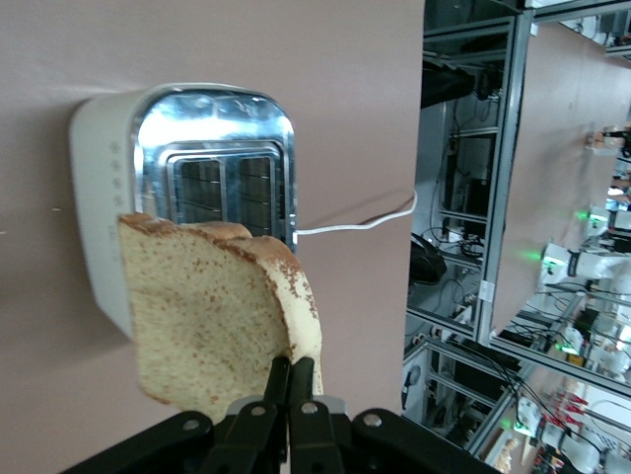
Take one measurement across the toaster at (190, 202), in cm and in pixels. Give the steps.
Real span ≈ 21.6 cm
Edges: (79, 222), (294, 185)
Span in the image = √((294 - 79)² + (222 - 185)²) = 218 px
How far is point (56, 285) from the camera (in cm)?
39.7
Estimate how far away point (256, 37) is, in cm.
50.8
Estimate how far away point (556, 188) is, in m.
1.779
